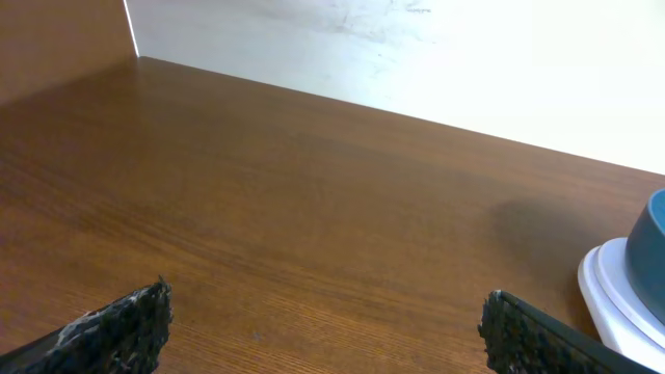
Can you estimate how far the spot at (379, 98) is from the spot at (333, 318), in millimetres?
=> About 432 mm apart.
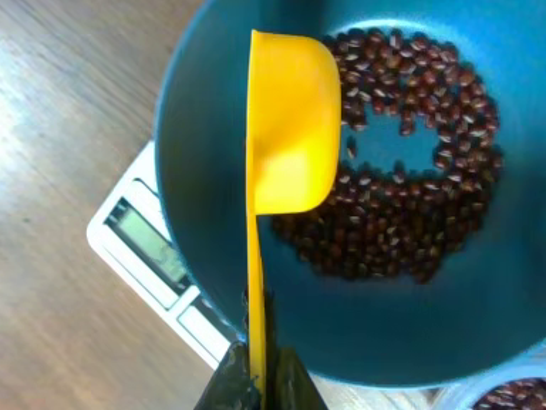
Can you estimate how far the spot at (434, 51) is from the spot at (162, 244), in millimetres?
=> About 180 mm apart.
